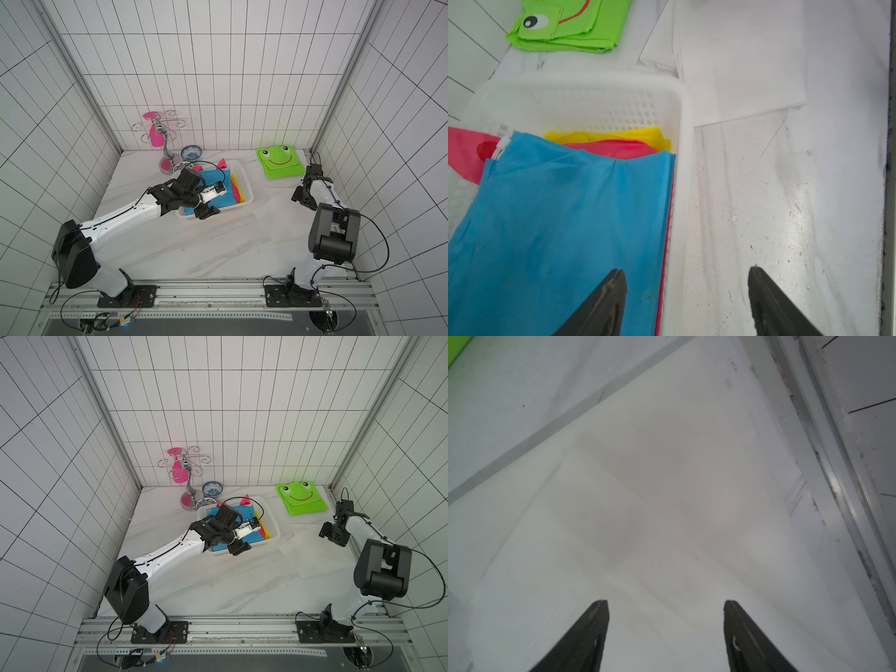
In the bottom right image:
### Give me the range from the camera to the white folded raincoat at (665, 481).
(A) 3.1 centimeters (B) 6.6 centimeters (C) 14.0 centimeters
C

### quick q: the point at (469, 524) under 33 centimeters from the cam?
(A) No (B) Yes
B

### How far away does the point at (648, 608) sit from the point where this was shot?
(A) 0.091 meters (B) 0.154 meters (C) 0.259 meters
B

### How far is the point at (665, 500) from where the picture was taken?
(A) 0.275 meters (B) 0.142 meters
B

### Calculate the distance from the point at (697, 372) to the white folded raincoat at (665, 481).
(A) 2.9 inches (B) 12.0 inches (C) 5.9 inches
A

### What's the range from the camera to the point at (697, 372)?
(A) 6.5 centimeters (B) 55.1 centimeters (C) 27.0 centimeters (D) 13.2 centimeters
D

